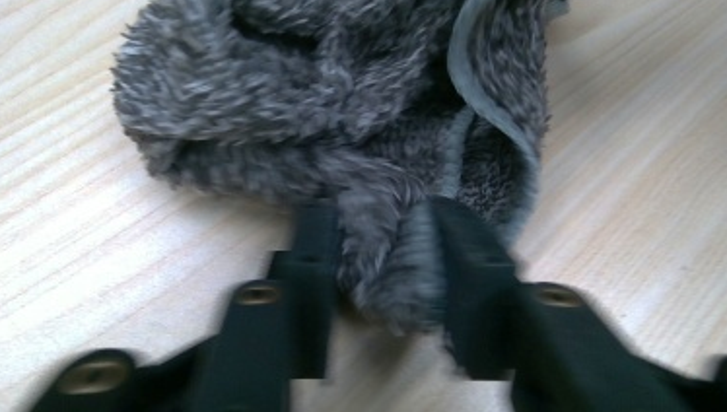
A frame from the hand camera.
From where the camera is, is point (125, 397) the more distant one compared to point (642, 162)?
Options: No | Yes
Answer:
No
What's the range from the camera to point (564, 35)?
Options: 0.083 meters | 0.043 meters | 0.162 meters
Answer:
0.162 meters
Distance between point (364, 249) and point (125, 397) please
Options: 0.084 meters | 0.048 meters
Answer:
0.048 meters
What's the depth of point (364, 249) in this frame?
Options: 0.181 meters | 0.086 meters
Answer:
0.086 meters
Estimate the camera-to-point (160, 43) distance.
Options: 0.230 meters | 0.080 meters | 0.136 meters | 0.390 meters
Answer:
0.080 meters
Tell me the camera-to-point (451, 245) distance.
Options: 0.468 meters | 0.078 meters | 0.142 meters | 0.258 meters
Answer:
0.078 meters
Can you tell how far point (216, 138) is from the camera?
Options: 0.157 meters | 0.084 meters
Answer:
0.084 meters
